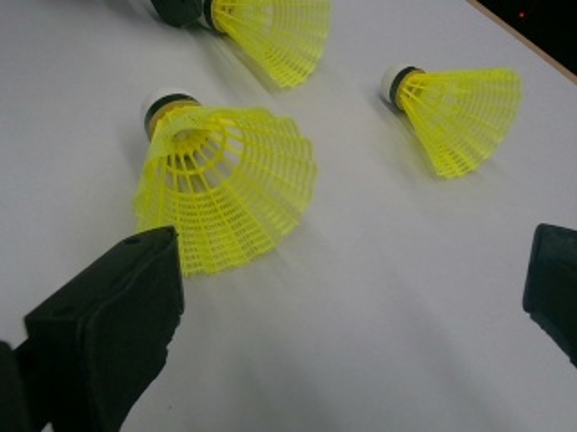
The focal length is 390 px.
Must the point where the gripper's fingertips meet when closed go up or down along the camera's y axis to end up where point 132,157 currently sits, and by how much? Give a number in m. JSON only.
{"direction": "up", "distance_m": 0.032}

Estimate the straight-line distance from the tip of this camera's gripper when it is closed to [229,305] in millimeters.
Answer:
57

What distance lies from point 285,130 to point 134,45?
0.14m

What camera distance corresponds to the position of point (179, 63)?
225 millimetres

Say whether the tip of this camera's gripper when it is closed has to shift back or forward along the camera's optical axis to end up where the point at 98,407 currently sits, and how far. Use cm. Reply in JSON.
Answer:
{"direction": "back", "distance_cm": 4.9}

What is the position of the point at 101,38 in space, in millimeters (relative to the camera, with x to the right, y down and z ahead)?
(-101, -97, 221)

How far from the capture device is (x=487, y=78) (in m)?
0.20

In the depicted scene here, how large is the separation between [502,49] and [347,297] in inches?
13.98

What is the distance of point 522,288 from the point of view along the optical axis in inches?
7.27

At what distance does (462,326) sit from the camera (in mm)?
162

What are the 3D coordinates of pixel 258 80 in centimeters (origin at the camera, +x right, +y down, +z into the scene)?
(-1.7, -8.1, 23.5)

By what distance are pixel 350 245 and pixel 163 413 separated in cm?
9.7

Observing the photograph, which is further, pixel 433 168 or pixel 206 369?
pixel 433 168

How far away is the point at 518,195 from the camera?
0.762 ft

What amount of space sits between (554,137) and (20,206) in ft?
1.12

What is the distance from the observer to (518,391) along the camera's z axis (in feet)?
0.49

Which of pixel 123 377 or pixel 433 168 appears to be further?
pixel 433 168

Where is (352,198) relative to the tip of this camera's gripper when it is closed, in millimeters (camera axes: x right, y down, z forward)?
(14, -15, 82)

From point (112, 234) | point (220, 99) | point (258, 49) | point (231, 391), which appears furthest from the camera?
point (258, 49)

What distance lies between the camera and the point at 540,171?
0.837 feet

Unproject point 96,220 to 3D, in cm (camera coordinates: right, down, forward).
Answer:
(-7.1, 0.2, 15.2)

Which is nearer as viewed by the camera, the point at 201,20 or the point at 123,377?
the point at 123,377

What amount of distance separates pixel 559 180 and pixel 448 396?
0.635 feet

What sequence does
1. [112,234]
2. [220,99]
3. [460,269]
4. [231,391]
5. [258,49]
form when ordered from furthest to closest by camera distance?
[258,49], [220,99], [460,269], [112,234], [231,391]

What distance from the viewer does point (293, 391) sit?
0.13m

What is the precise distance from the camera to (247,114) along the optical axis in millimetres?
131

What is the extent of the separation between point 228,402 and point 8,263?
0.278ft
